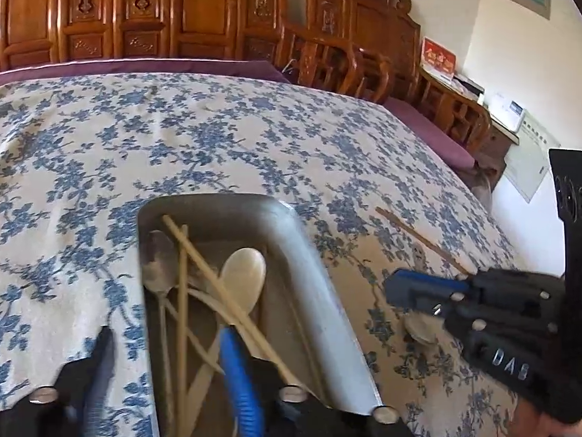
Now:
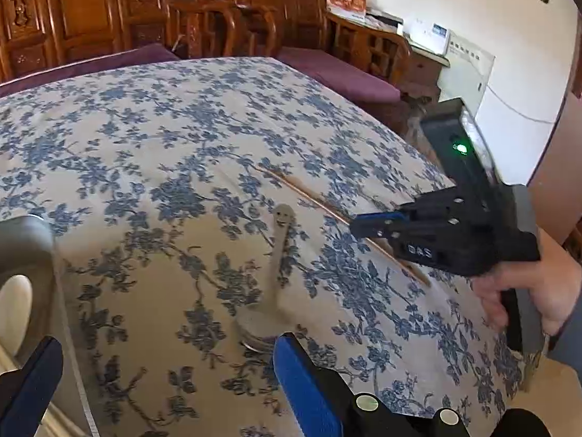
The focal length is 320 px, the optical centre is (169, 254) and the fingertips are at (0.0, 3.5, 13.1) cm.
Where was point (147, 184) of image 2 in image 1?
[322, 198]
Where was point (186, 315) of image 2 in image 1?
[369, 312]
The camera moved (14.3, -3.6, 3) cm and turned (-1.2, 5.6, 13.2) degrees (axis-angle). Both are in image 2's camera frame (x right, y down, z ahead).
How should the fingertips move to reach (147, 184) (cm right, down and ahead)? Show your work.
In image 1: (322, 198)
Lens distortion: too large to triangulate
Depth by eye ~ 31.2 cm
Right of the camera = (x - centre x) * depth / focal length = (147 - 169) * 31.2 / 320 = -2.1 cm
Down from the camera = (y - centre y) * depth / focal length = (184 - 254) * 31.2 / 320 = -6.8 cm
Offset = (right, down, depth) - fingertips = (-2.1, -6.8, 31.2) - (0.0, 3.5, 13.1) = (-2.1, -10.3, 18.1) cm
Between the fingers? no
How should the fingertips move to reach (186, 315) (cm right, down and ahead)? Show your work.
In image 1: (369, 312)
Lens distortion: too large to triangulate
Depth by eye ~ 22.1 cm
Right of the camera = (x - centre x) * depth / focal length = (186 - 169) * 22.1 / 320 = 1.2 cm
Down from the camera = (y - centre y) * depth / focal length = (315 - 254) * 22.1 / 320 = 4.2 cm
Offset = (right, down, depth) - fingertips = (1.2, 4.2, 22.1) - (0.0, 3.5, 13.1) = (1.2, 0.7, 9.0) cm
Between the fingers? no
